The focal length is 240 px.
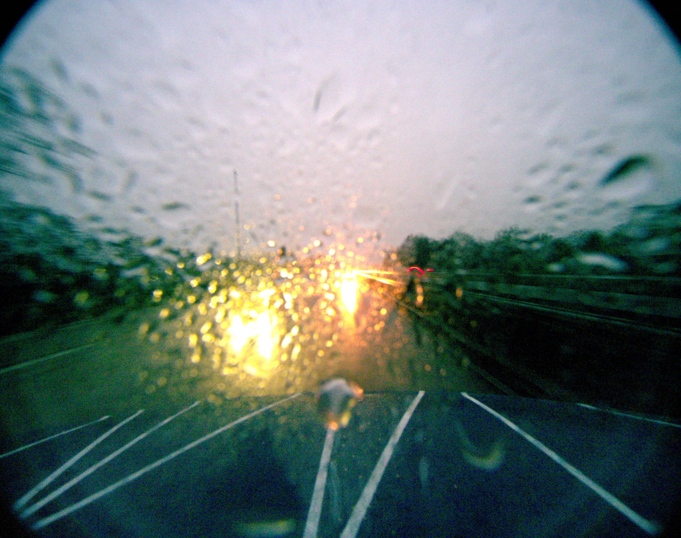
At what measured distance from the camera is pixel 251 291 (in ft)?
34.2

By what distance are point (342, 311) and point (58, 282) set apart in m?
37.4

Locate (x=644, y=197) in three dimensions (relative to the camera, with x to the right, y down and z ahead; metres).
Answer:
(19.17, -4.66, 15.14)

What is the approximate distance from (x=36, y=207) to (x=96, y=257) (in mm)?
8524

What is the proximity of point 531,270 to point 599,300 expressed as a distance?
126 ft

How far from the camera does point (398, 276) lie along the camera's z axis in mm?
14105

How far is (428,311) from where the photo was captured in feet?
27.9

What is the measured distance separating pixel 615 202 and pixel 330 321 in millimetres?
20967

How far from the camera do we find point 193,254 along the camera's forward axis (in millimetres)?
48920

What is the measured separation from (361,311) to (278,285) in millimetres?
4690

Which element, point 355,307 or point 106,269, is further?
point 106,269

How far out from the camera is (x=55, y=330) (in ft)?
25.7

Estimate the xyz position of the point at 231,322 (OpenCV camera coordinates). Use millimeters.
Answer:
(-3816, 1738, 8241)

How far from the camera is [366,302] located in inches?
468

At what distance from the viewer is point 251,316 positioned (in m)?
10.3

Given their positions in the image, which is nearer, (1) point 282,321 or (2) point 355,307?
(1) point 282,321

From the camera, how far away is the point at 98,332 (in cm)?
735

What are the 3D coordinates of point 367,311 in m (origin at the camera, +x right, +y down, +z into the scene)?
(1.03, 1.56, 9.39)

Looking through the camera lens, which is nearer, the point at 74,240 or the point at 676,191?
the point at 676,191

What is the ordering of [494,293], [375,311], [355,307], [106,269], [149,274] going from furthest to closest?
[149,274], [106,269], [494,293], [355,307], [375,311]

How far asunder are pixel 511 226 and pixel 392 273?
239 ft

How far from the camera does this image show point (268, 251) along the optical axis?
4522 cm

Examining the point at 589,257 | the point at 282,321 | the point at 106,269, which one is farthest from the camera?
the point at 106,269
